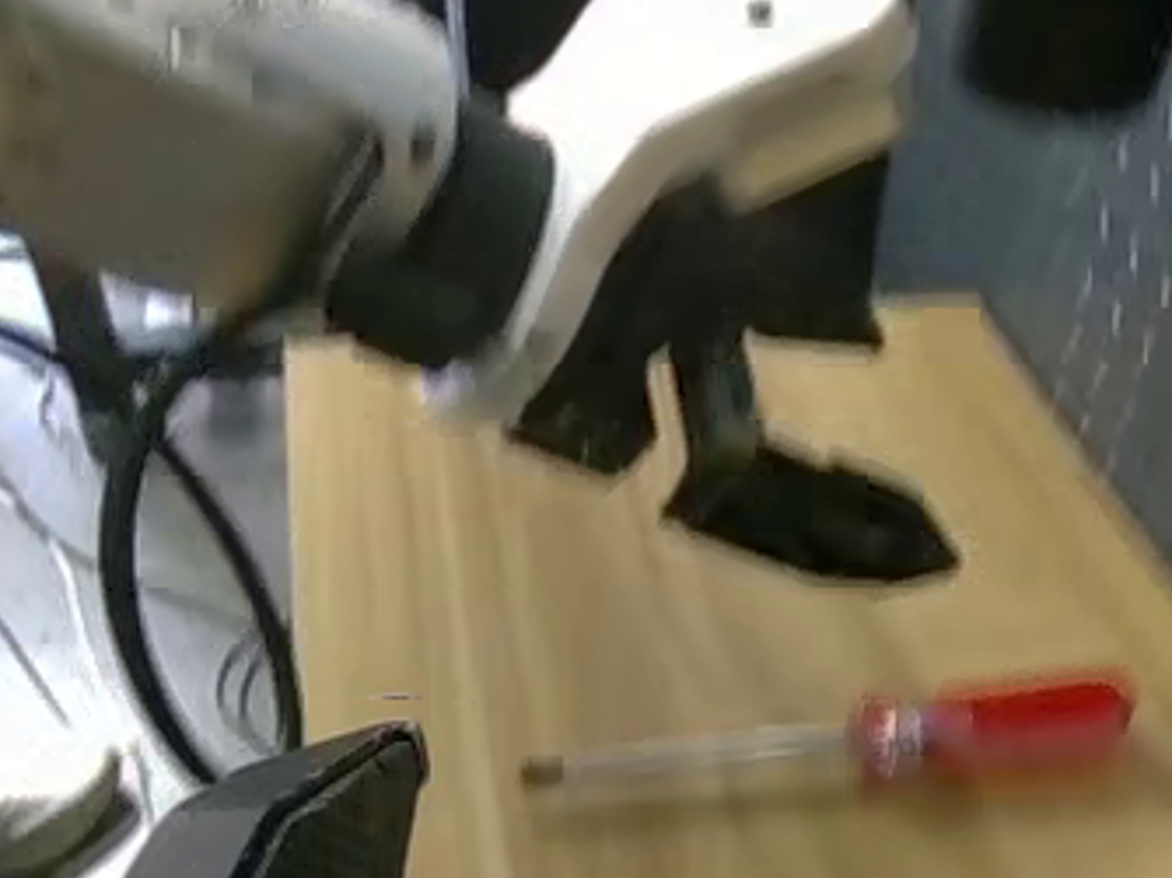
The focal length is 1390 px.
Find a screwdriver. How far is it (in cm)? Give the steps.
Position in the image: (960, 732)
Opposite edges: (523, 781), (1131, 714)
Span in pixels = √((1131 − 523)² + (781 − 714)²) = 612 px
True span ≈ 17.4 cm
Distance = focal length × true span / span in pixels = 1390 × 17.4 / 612 = 39.5 cm
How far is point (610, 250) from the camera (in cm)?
24.1
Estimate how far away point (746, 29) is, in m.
0.23
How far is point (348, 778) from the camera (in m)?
0.09
